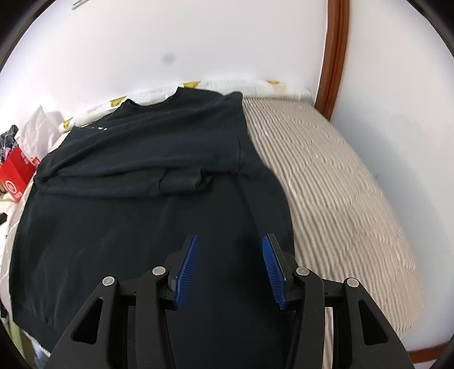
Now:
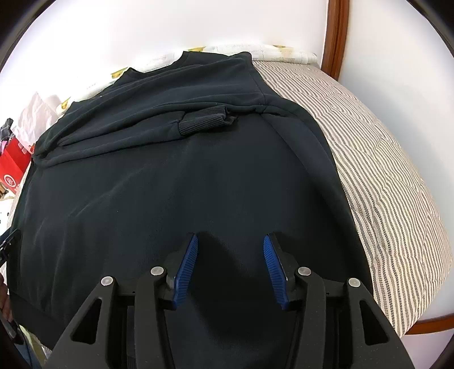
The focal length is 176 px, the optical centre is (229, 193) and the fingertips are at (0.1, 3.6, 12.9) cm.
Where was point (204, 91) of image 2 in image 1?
[187, 145]
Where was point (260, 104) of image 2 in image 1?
[235, 165]
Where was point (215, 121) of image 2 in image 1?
[189, 186]
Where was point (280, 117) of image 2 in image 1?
[251, 181]
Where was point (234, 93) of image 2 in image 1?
[213, 151]
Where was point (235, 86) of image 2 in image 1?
[216, 140]
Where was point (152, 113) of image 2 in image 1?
[138, 167]
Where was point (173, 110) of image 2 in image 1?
[156, 167]
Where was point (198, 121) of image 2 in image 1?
[176, 183]
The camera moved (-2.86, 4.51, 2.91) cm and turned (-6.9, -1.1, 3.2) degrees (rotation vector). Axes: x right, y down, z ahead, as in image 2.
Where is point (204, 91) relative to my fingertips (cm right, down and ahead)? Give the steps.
In image 1: (187, 145)
Lens distortion: too large to triangulate
Estimated depth ≈ 21.2 cm
Right of the camera ≈ -3.5 cm
Down from the camera ≈ -14.2 cm
From the fingertips = (right, down, depth) - fingertips = (-3.5, -14.2, 21.2) - (0.1, 3.6, 12.9) = (-3.6, -17.8, 8.3) cm
Between the fingers? no
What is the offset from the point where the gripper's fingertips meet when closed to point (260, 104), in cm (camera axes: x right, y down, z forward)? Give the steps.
In image 1: (235, 165)
Lens distortion: too large to triangulate
Estimated depth ≈ 19.0 cm
Right of the camera ≈ 3.8 cm
Down from the camera ≈ -10.8 cm
From the fingertips = (right, down, depth) - fingertips = (3.8, -10.8, 19.0) - (0.1, 3.6, 12.9) = (3.7, -14.4, 6.1) cm
Between the fingers? no
